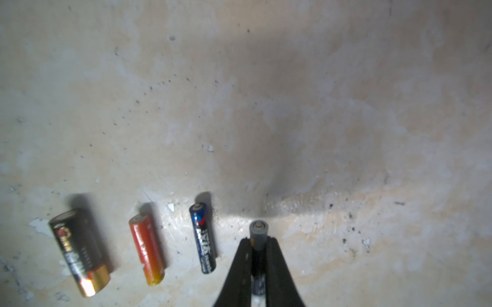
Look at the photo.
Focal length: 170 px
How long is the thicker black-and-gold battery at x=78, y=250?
Around 49 millimetres, longest side.

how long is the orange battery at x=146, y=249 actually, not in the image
Around 44 millimetres, longest side.

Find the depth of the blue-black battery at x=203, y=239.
102 millimetres or so.

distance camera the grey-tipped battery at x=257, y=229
About 83 millimetres.

